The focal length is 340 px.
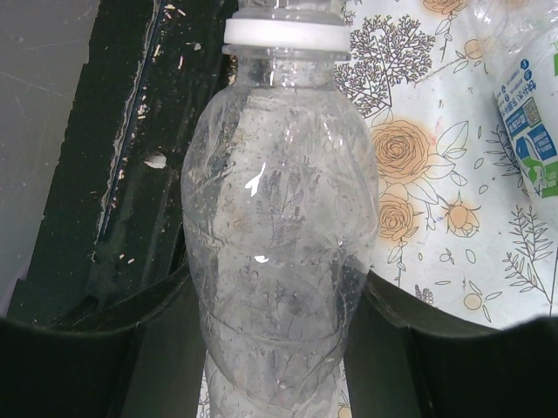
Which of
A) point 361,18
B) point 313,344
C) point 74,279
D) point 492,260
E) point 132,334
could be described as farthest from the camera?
point 74,279

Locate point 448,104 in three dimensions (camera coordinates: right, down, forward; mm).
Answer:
(103, -66, 206)

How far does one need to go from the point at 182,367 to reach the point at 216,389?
0.019 m

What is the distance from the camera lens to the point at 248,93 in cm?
8.0

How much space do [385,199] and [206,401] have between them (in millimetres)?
172

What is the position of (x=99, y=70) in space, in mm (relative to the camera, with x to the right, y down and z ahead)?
(-142, -112, 268)

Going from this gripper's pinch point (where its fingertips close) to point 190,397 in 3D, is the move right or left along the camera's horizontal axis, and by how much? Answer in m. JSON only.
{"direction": "left", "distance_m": 0.026}

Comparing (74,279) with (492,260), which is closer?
(492,260)

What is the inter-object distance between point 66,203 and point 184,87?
0.418ft

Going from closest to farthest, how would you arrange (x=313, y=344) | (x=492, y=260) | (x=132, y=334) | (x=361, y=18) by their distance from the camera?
(x=132, y=334)
(x=313, y=344)
(x=492, y=260)
(x=361, y=18)

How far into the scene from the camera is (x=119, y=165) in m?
0.257

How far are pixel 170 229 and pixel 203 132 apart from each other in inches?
6.82

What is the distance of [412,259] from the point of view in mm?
202

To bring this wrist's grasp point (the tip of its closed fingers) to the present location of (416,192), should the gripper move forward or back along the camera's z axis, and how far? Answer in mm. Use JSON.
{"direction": "forward", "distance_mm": 56}

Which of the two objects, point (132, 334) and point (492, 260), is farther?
point (492, 260)

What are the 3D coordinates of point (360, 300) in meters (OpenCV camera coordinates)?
(0.024, 0.026, 0.099)

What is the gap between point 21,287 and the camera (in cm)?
26.4

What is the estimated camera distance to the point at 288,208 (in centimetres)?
7.7

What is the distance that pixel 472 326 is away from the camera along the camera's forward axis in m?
0.070

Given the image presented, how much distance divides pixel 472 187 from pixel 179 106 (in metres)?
0.205

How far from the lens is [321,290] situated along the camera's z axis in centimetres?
8.2

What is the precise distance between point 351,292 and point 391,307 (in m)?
0.012

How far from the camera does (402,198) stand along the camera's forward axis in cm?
20.7

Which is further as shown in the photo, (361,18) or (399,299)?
(361,18)

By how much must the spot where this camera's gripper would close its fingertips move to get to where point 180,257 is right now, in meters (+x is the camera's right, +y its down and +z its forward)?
(-0.069, 0.013, 0.094)

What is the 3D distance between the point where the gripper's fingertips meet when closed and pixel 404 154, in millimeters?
113

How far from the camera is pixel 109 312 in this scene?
0.081 m
